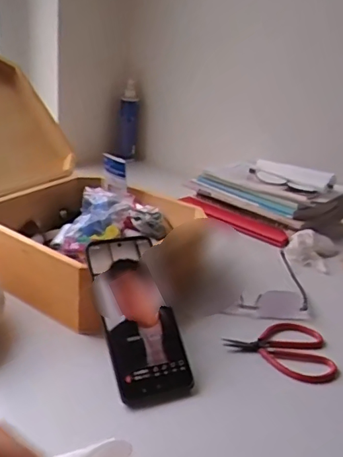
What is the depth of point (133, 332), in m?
0.497
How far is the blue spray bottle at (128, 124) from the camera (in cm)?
112.8
